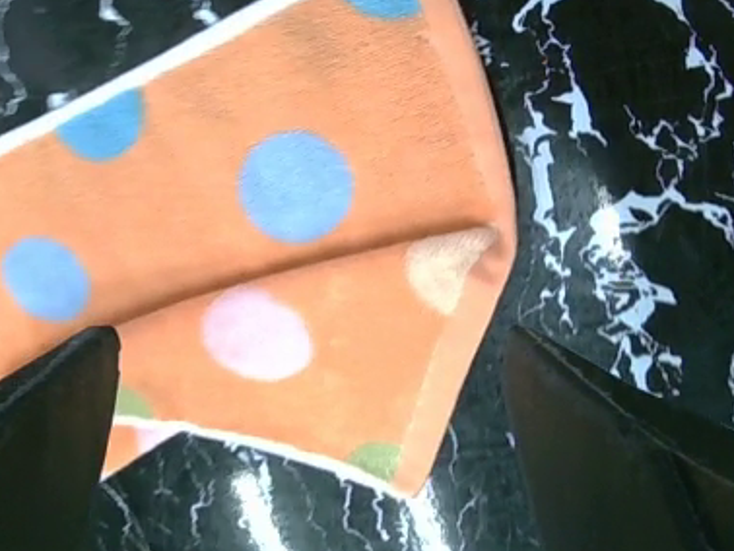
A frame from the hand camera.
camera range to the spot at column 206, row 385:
32.1 cm.
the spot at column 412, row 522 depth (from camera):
34.7 cm.
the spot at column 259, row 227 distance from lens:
29.4 cm.
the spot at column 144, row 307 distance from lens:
32.8 cm.
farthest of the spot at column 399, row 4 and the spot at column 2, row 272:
The spot at column 2, row 272.
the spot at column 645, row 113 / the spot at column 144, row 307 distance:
21.3 cm.
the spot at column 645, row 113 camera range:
24.1 cm.
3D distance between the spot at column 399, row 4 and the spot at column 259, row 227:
10.0 cm.
